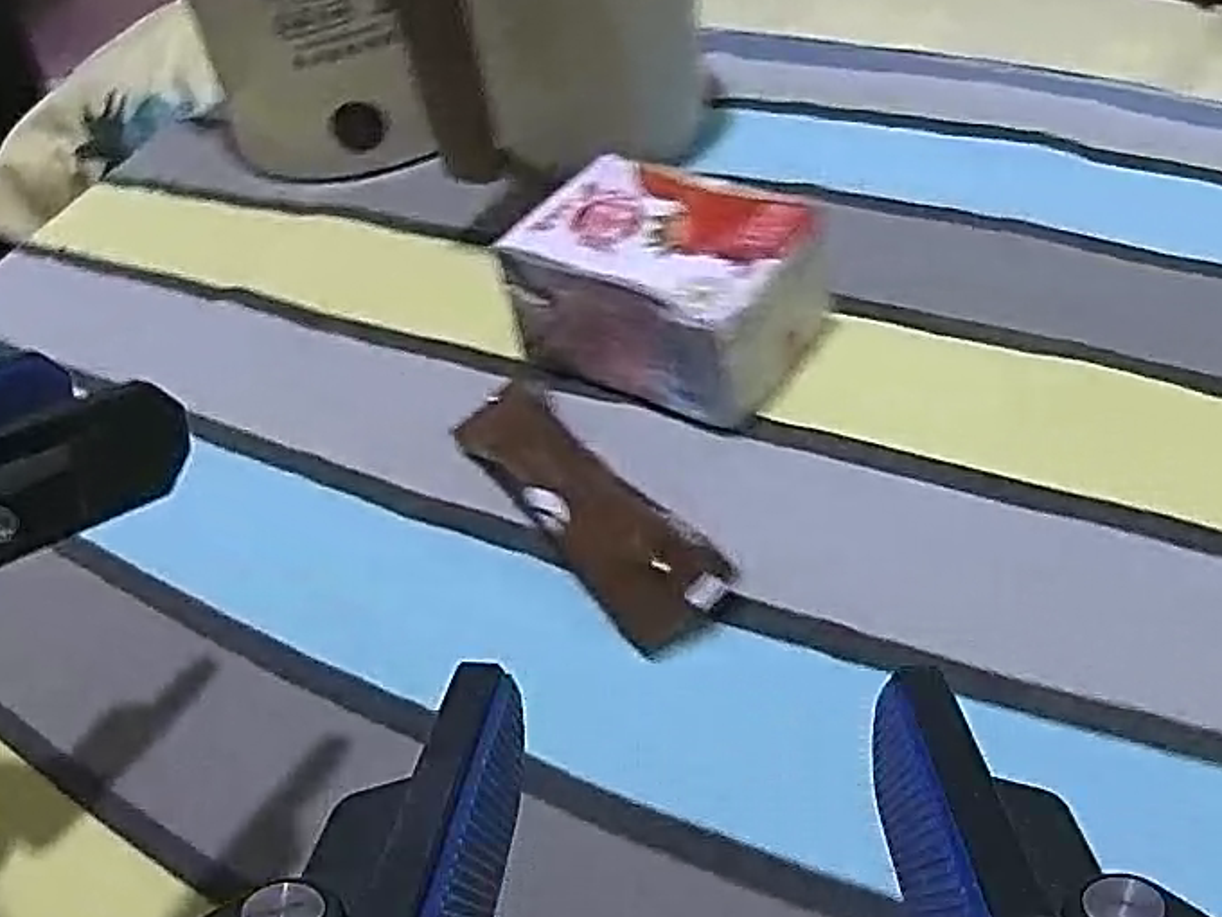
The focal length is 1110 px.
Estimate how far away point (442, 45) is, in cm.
29.1
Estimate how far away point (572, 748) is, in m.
0.206
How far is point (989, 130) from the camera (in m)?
0.354
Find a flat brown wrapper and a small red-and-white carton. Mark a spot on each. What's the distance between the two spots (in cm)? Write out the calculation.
Flat brown wrapper: pixel (599, 520), depth ~ 23.4 cm
Small red-and-white carton: pixel (662, 286), depth ~ 25.9 cm
Gap in the image plane ~ 5.4 cm
Depth gap = 25.9 - 23.4 = 2.5 cm
Straight-line distance = sqrt(gap in the image plane**2 + depth gap**2) = sqrt(5.4**2 + 2.5**2) = 6.0 cm
